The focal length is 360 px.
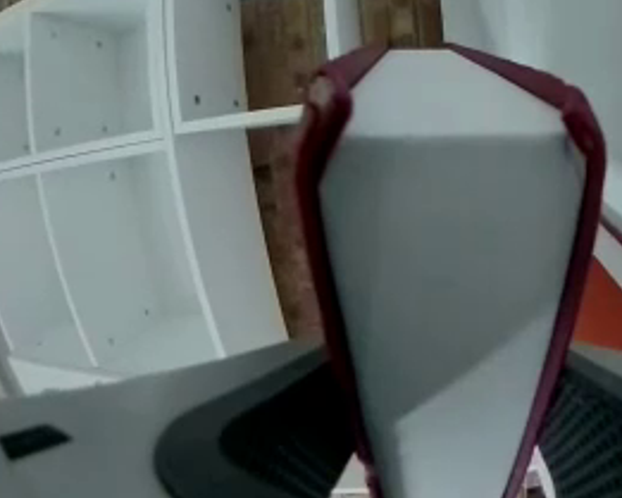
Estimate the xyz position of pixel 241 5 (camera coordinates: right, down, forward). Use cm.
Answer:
(-18.3, -50.0, 70.2)

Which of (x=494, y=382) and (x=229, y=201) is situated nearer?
(x=494, y=382)

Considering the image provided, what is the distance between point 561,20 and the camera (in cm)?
21.7

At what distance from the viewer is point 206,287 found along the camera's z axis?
593mm

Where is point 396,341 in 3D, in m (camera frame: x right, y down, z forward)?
(0.014, 0.017, 0.064)

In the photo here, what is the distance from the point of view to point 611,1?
0.142 meters

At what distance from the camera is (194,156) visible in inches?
22.77

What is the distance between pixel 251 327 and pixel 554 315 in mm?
693

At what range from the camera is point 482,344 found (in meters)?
0.060

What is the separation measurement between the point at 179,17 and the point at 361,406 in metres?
0.582

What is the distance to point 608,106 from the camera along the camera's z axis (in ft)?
0.575

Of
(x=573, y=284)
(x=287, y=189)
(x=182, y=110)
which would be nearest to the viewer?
(x=573, y=284)

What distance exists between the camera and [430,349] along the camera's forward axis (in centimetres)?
6.4

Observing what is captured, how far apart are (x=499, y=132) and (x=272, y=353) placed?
68 millimetres

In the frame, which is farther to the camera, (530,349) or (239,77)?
(239,77)

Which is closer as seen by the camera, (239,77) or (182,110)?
(182,110)

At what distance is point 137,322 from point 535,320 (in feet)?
3.040

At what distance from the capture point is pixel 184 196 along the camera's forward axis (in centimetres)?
55.6

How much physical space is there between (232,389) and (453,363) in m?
0.041

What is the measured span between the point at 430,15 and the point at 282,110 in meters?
0.435

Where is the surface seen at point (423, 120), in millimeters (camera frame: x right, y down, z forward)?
(15, -18, 46)

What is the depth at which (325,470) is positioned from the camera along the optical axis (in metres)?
0.088

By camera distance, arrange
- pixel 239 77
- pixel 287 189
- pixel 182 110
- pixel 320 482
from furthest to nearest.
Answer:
1. pixel 287 189
2. pixel 239 77
3. pixel 182 110
4. pixel 320 482
